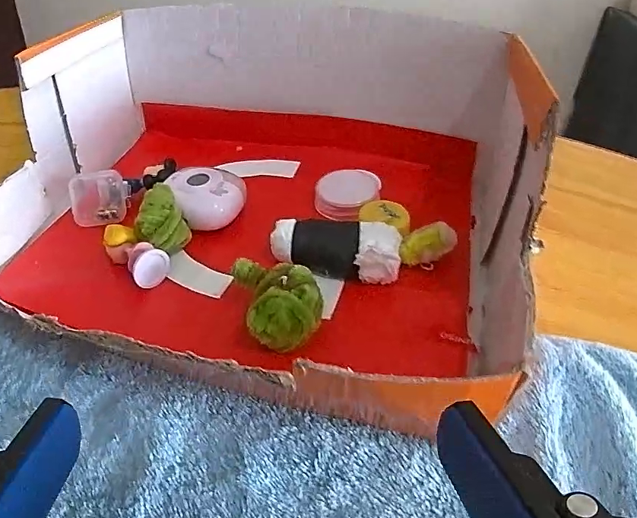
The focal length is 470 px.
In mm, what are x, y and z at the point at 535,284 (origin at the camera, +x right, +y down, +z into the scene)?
(127, 14, 253)

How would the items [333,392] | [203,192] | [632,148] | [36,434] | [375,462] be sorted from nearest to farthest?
[36,434] → [333,392] → [375,462] → [203,192] → [632,148]

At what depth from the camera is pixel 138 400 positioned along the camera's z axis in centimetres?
18.4

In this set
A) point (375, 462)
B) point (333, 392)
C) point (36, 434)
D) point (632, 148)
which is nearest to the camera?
point (36, 434)

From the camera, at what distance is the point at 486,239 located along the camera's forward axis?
0.254 m

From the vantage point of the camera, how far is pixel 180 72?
320 mm

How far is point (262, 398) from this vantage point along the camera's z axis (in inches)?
7.42

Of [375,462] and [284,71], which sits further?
[284,71]

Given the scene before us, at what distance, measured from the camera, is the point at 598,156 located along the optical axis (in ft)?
1.236

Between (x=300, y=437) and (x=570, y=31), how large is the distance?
130.1cm

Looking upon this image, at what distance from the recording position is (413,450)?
0.569 feet

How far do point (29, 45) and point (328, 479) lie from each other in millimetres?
1803

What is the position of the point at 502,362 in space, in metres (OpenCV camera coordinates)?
(0.071, 0.038, 0.167)

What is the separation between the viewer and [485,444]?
8.9 cm

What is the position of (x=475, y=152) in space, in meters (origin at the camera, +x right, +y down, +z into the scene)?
(0.107, -0.072, 0.301)

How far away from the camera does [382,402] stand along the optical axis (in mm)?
151

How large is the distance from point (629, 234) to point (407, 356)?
22.5 centimetres

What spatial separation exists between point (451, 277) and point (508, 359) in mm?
84

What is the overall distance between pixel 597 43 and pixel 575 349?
118.9 centimetres

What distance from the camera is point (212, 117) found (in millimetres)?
336

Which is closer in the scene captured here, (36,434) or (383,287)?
(36,434)

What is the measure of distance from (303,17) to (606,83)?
106.0 cm

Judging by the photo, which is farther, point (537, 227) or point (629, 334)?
point (537, 227)
